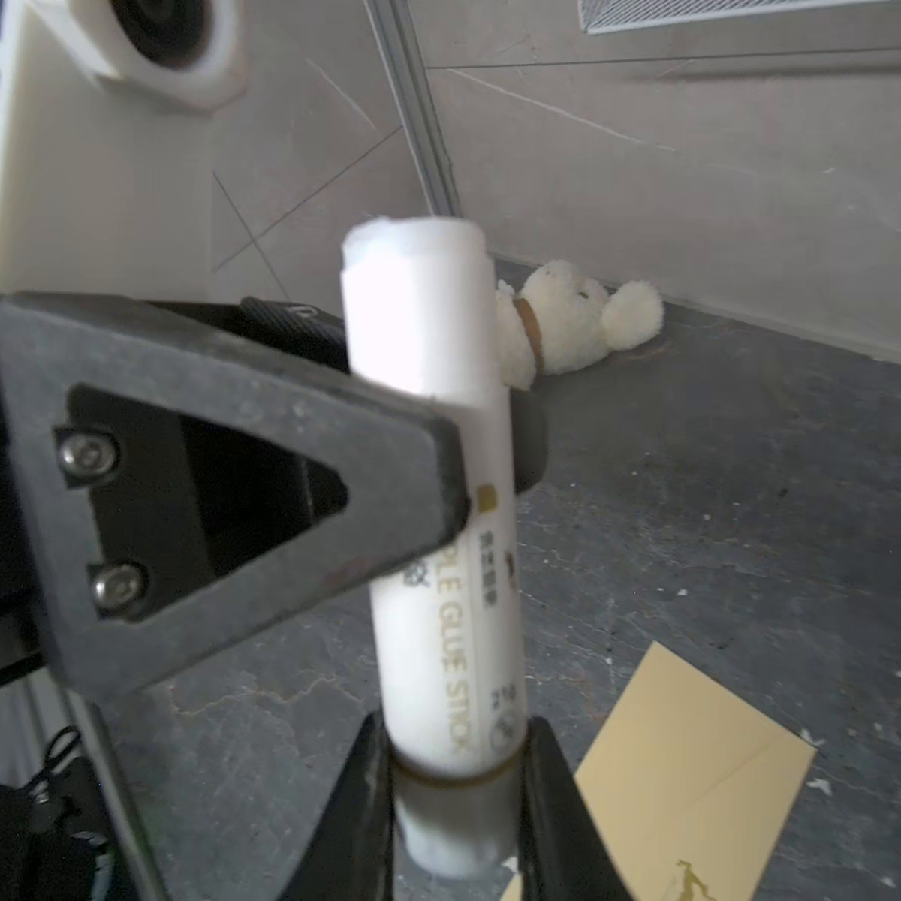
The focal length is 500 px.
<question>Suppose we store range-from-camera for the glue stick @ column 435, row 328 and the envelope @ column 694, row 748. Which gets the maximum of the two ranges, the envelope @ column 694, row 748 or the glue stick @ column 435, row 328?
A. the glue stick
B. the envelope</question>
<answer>B</answer>
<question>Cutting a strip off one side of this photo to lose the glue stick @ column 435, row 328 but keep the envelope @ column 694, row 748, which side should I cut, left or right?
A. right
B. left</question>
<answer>B</answer>
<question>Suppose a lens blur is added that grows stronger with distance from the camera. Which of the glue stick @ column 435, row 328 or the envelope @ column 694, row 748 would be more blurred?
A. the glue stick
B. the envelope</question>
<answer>B</answer>
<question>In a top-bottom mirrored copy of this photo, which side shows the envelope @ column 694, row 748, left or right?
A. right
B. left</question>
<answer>A</answer>
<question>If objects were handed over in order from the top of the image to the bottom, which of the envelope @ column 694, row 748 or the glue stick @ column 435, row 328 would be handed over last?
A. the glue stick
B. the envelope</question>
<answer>B</answer>
